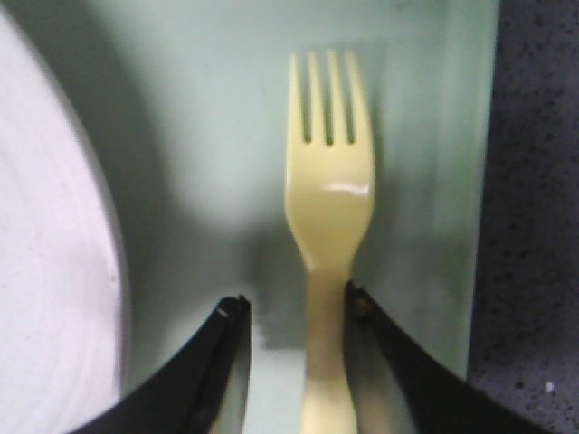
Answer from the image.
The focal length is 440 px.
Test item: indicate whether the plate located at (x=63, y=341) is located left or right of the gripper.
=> Left!
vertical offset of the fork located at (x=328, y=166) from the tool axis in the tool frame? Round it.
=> Go 4 cm up.
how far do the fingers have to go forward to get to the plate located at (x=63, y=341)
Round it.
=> Something like 2 cm.
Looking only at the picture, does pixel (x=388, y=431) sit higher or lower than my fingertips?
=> Pixel (x=388, y=431) is lower in the picture.
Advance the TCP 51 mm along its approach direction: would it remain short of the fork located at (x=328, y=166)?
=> No
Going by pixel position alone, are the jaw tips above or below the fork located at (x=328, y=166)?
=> The jaw tips appear below the fork located at (x=328, y=166) in the image.
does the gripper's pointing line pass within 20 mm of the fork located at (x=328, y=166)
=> No
